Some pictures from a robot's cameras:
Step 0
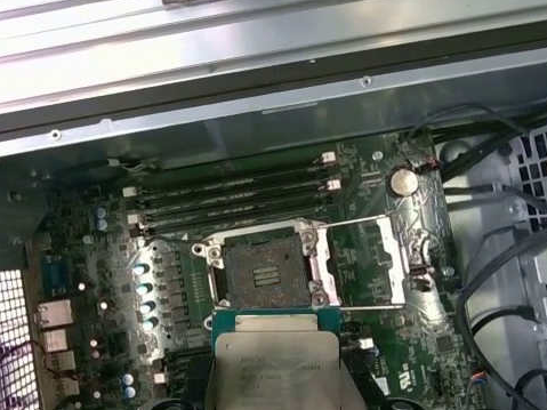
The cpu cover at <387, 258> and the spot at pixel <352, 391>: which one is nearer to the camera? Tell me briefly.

Should be the spot at pixel <352, 391>.

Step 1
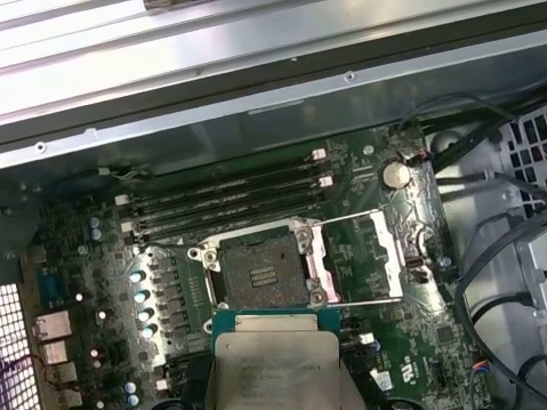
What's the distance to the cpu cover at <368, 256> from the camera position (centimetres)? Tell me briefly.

Approximately 34.1 cm.

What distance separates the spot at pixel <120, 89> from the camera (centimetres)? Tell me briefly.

Around 36.7 cm.

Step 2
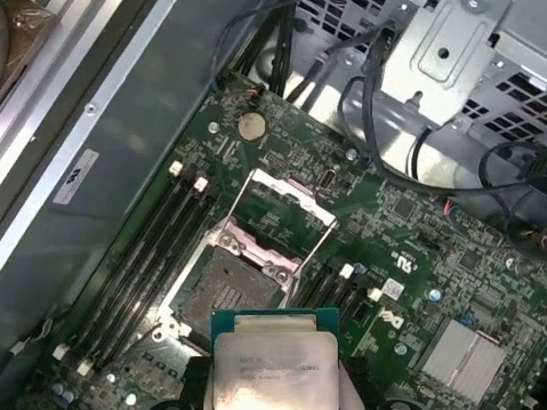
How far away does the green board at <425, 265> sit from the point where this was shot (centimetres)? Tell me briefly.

Approximately 32.4 cm.

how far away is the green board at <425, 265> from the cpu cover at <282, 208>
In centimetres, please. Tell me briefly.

It's about 10.8 cm.

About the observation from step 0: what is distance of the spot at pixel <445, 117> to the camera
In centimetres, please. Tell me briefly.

34.2 cm.

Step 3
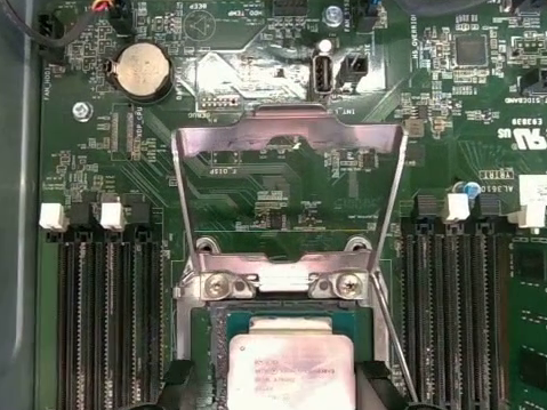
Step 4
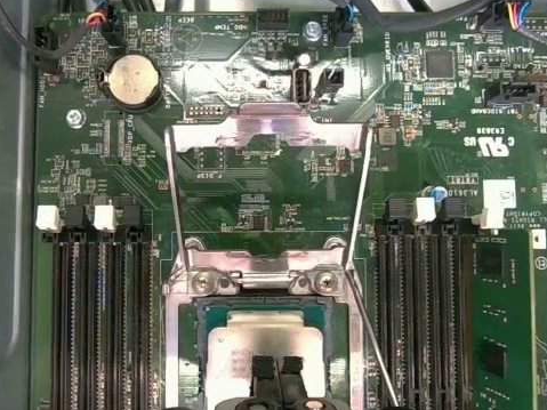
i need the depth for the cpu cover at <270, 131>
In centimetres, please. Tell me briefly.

Its depth is about 17.9 cm.

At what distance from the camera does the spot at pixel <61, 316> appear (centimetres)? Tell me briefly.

Somewhere near 16.8 cm.

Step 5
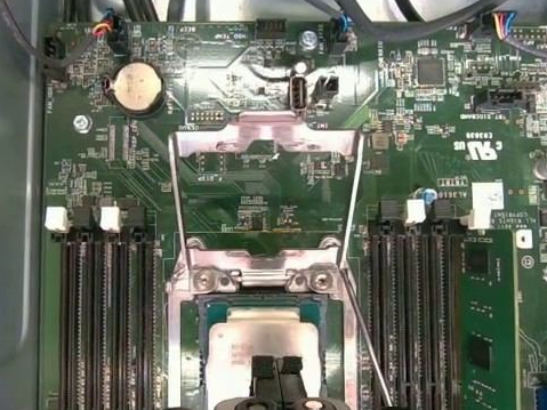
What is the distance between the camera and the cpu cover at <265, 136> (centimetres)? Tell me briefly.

About 18.7 cm from the camera.

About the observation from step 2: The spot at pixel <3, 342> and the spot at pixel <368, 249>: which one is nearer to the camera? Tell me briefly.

The closer one is the spot at pixel <3, 342>.

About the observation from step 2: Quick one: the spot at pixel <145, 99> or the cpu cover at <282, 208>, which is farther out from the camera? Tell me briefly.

Probably the cpu cover at <282, 208>.

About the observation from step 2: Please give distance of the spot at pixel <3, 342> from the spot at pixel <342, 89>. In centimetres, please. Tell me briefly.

My estimate is 28.0 cm.

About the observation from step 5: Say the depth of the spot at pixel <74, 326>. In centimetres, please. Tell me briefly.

Maybe 17.6 cm.

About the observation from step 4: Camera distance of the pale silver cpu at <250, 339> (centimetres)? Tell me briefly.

Maybe 16.4 cm.

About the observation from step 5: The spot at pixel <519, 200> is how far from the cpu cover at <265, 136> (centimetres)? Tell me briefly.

It's about 10.9 cm.

